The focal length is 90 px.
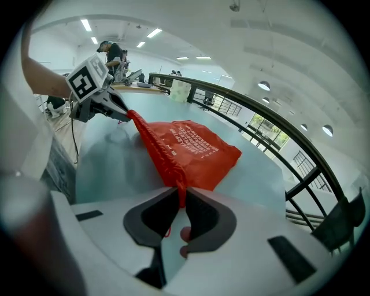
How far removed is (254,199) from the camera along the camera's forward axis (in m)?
0.173

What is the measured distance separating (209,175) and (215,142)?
143mm

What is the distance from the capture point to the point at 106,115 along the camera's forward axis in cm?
17.6

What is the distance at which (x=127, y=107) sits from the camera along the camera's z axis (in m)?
0.224

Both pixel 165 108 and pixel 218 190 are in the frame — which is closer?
pixel 218 190

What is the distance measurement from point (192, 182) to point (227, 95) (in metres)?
0.783

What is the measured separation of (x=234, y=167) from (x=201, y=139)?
0.144 m

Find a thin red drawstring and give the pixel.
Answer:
[169,230]

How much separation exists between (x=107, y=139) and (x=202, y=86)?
935mm

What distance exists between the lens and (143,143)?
22.3 cm

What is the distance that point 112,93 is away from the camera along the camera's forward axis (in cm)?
18.1

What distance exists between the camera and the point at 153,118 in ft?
1.154

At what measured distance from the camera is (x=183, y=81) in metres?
0.976

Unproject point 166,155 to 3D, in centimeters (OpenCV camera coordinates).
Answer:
(-2.8, 1.7, 14.0)

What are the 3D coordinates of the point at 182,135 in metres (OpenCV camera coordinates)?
(-0.005, -0.030, 0.275)

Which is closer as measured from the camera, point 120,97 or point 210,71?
point 120,97

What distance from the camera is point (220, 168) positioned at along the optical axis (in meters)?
0.207
